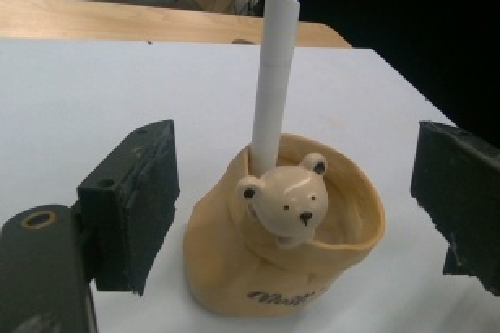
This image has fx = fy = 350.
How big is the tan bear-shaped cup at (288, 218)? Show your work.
Physical size ≈ 10.5 cm
Edges: (202, 304), (347, 160)
Size in the image = √((347 - 202)² + (304 - 160)²) = 204 px
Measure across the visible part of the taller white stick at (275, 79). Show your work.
Physical size ≈ 1.2 cm
Edges: (259, 78), (288, 81)
Size in the image = √((288 - 259)² + (81 - 78)²) = 29 px
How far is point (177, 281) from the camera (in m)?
0.18
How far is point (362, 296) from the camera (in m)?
0.23
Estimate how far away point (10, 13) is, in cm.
30.8
